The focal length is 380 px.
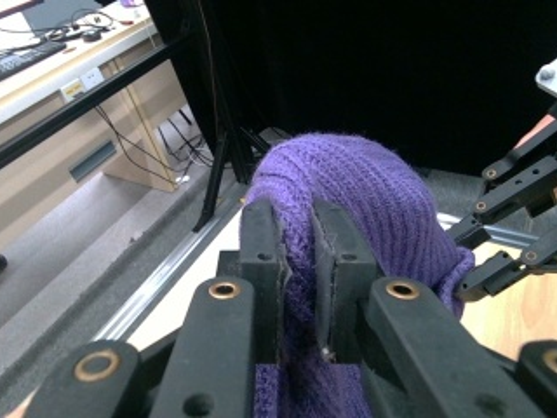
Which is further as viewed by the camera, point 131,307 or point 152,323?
point 131,307

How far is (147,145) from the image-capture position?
1.63 m

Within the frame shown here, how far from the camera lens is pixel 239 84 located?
1618 millimetres

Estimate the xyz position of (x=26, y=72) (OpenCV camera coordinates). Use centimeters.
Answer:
(-87.2, -47.5, 123.6)

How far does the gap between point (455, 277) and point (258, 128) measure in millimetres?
1654

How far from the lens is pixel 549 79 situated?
7.10 inches

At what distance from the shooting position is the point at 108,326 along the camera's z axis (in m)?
1.27

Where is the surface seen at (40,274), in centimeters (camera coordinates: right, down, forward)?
(-101.0, 27.8, 152.4)

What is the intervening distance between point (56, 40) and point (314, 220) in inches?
67.49

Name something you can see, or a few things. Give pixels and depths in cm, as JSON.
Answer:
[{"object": "knit", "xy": [369, 190], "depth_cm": 13.7}]

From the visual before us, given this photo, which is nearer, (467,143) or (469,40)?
(469,40)

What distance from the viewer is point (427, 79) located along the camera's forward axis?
1.24 m

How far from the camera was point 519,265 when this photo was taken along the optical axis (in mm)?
215

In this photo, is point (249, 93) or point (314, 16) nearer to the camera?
point (314, 16)

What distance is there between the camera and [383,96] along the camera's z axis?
136.1cm

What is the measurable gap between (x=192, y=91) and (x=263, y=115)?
40.2 centimetres

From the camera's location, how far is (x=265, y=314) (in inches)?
3.10

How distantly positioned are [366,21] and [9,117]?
45.51 inches
